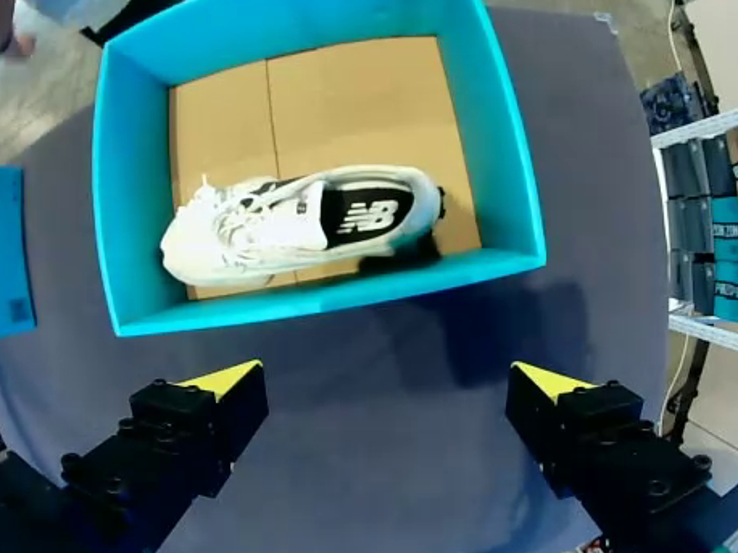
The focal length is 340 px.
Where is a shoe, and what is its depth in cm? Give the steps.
Position in the image: (248, 231)
Edge pixels: (297, 179), (304, 266)
Apparent span = √((304 − 297)² + (266 − 179)²) = 87 px
Physical span ≈ 7.0 cm
Distance = focal length × physical span / apparent span = 340 × 7.0 / 87 = 27.4 cm
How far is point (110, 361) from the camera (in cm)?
35.9
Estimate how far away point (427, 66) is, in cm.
36.4
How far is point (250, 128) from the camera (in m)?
0.357
